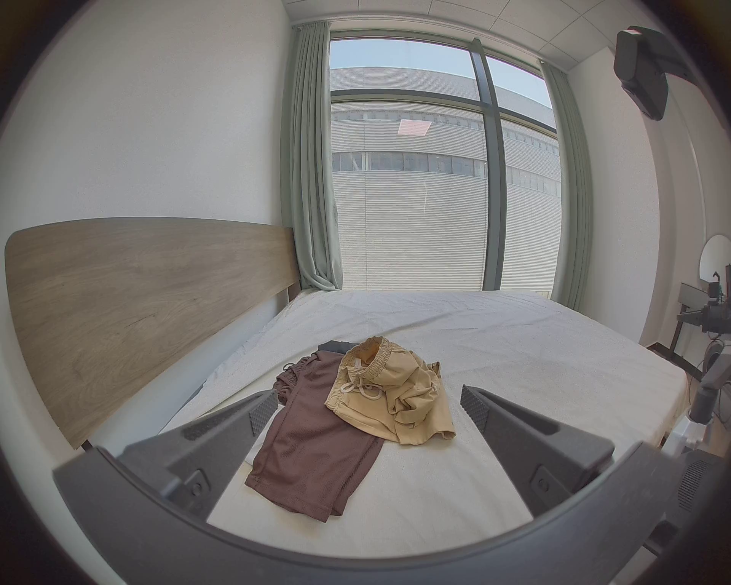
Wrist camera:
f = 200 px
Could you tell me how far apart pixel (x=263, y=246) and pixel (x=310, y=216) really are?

0.47m

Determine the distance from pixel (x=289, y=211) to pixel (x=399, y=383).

1.30m

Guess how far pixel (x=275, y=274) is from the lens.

1.07m

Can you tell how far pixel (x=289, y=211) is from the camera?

1.27m

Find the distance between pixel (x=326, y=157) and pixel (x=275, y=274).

0.88m

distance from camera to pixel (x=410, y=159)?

1.36m

